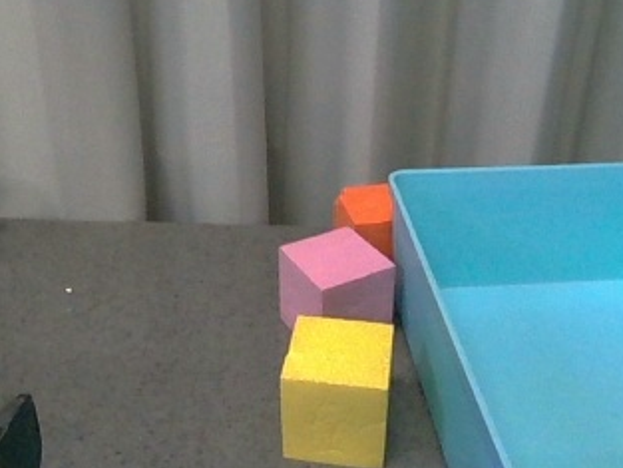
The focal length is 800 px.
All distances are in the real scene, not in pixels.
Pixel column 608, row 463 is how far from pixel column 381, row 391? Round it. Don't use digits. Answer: Fifteen centimetres
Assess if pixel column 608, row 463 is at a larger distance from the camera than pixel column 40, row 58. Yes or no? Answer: No
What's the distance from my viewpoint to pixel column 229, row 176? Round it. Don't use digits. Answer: Sixty-nine centimetres
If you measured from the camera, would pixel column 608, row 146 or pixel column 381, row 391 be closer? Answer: Pixel column 381, row 391
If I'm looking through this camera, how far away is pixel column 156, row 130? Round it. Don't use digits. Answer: Seventy centimetres
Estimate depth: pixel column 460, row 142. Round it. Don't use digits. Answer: Seventy-three centimetres
